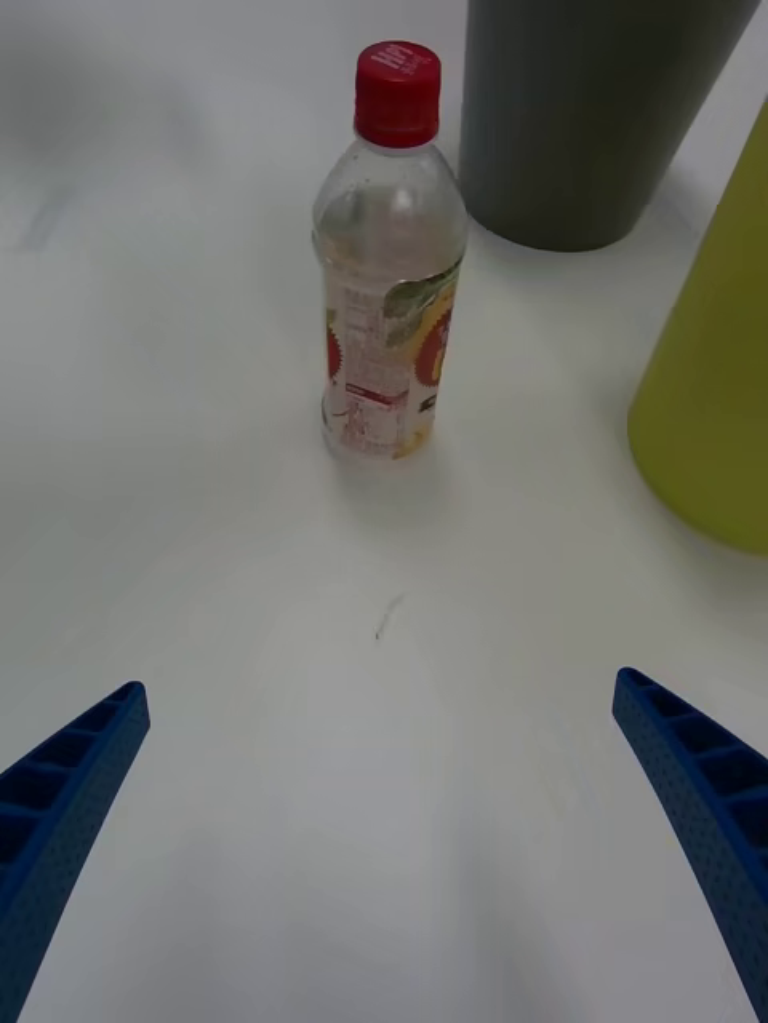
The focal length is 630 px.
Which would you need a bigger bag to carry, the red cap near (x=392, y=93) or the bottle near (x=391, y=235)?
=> The bottle
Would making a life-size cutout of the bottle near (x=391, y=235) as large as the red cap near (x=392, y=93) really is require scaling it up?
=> No
